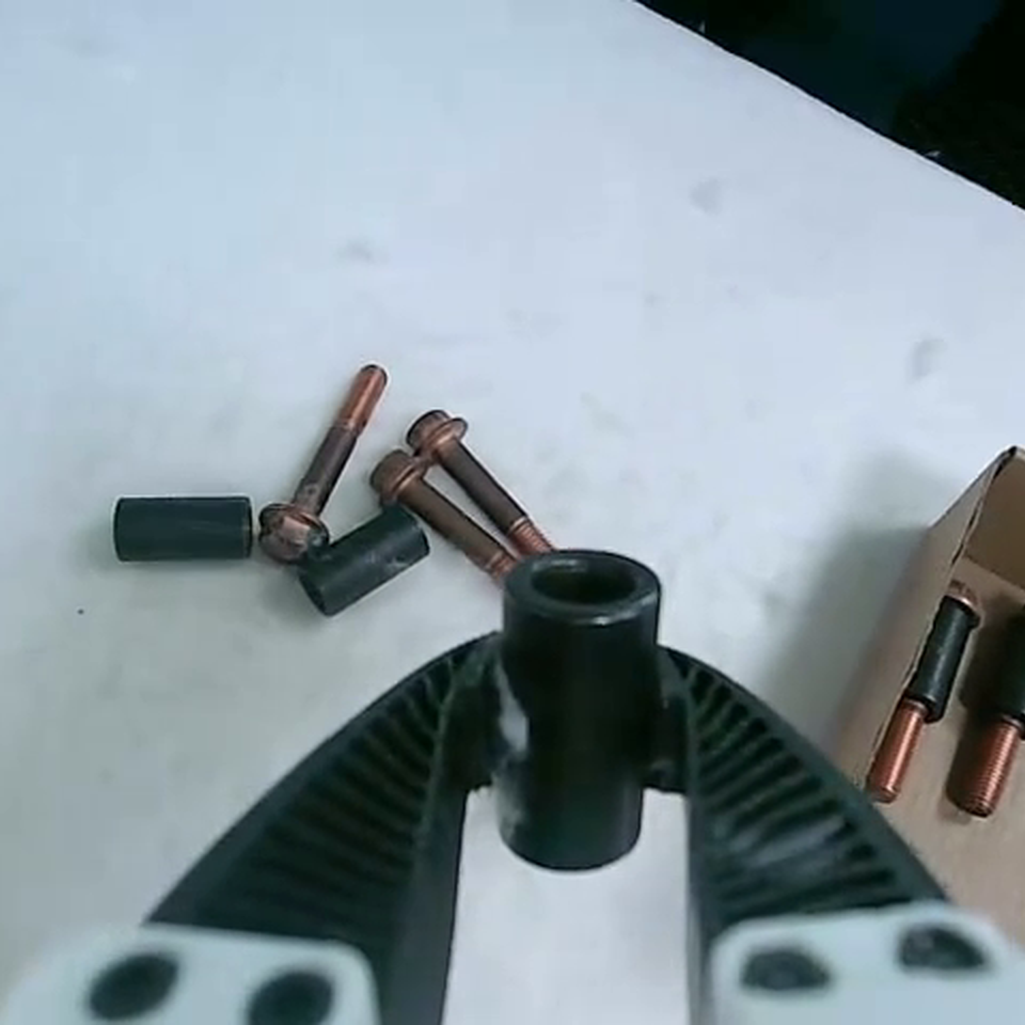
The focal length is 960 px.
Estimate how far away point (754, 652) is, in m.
0.311
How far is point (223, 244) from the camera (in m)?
0.349
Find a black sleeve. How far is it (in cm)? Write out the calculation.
Location: (584, 624)
Edge pixels: (498, 710), (665, 710)
Size in pixels = 665 − 498 = 167 px
Actual size ≈ 2.2 cm
Depth = focal length × actual size / size in pixels = 960 × 2.2 / 167 = 12.6 cm
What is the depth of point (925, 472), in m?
0.368
